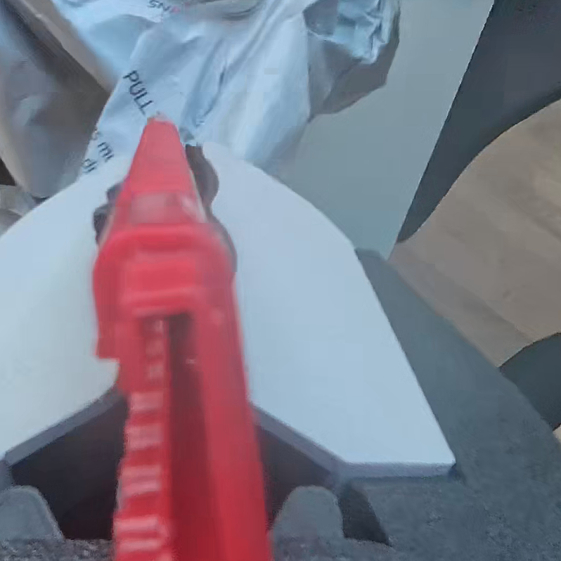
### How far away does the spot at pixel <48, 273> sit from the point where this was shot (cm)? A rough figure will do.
Approximately 8 centimeters.

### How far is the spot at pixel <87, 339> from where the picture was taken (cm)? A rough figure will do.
The spot at pixel <87, 339> sits about 8 centimeters away.

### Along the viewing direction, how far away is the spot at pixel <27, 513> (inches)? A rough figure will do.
The depth is 2 inches.

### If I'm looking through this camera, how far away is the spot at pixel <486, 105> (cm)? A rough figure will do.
Somewhere near 88 centimeters.

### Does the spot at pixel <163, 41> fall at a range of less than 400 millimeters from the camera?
Yes.

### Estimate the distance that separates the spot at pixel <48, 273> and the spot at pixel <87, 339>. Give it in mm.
I'd say 16 millimeters.

